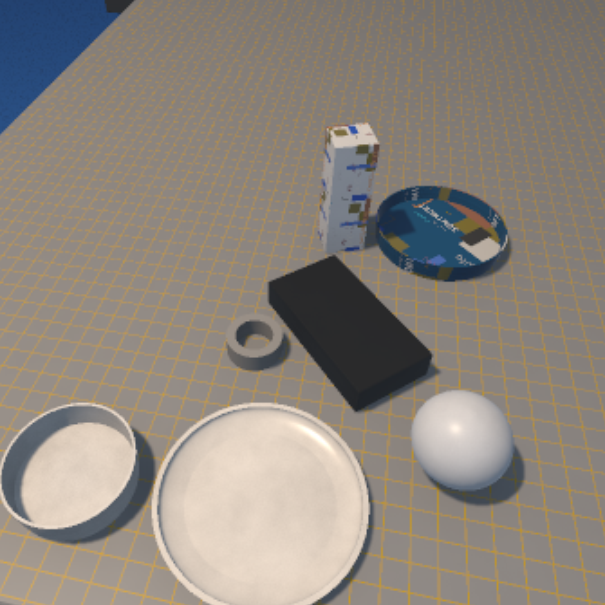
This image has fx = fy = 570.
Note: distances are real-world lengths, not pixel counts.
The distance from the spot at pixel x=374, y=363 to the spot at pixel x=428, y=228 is 211mm.
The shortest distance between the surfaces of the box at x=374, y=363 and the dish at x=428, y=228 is 59mm.
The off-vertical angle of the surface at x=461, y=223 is 90°.
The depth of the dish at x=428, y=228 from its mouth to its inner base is 16mm.
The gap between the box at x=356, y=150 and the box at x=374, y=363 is 31mm.
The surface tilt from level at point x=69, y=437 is 1°.
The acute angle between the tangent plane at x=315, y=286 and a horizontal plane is 0°.
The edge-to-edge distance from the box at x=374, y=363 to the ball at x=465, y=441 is 35mm.
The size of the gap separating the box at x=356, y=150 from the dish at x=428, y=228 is 15mm.
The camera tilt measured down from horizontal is 47°.
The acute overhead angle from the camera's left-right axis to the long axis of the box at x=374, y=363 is 57°.
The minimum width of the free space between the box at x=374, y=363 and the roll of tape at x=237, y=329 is 13mm.
